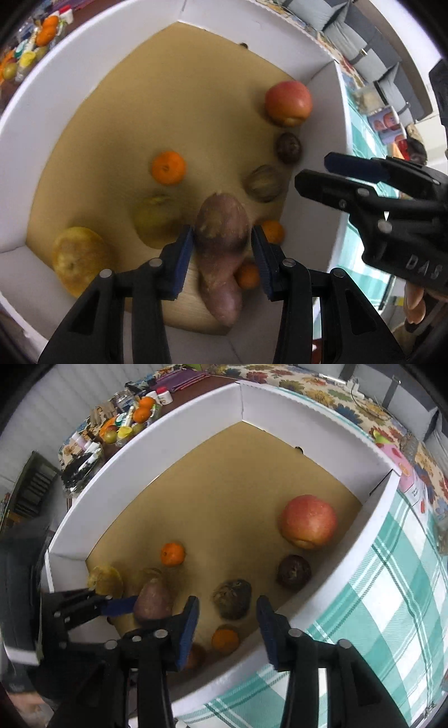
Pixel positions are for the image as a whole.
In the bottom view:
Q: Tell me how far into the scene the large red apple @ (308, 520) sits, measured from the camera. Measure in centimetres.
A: Roughly 16.0 cm.
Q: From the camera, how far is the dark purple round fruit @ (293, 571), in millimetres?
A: That's 185 mm.
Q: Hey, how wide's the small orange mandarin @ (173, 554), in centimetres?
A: It's about 3.5 cm across.
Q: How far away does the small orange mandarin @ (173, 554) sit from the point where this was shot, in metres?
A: 0.214 m.
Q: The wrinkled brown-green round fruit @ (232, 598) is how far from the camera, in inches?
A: Around 7.9 in.
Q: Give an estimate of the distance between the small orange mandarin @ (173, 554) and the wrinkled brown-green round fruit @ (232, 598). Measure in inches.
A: ~3.6 in
